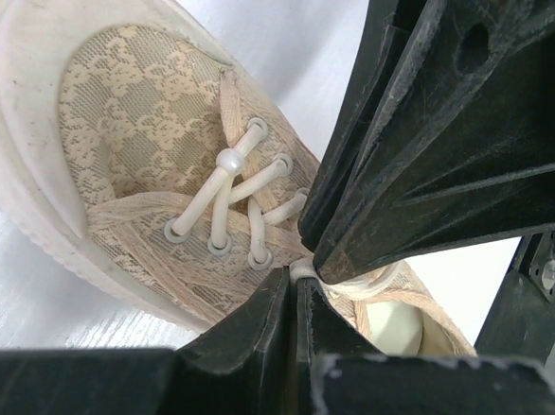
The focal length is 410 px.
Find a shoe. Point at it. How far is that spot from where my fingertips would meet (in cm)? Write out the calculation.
Where the fingertips would meet: at (297, 277), depth ≈ 14.9 cm
Shoe: at (138, 156), depth ≈ 14.3 cm
Ahead = object depth - fingertip depth = 14.3 - 14.9 = -0.6 cm
Right of the fingertips ≈ -5.5 cm
Down from the fingertips ≈ -4.3 cm
Total distance = sqrt(ahead^2 + right^2 + down^2) = sqrt((-0.6)^2 + (-5.5)^2 + (-4.3)^2) = 7.0 cm
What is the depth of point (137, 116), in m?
0.138
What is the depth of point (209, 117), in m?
0.154
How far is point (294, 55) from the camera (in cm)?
21.2
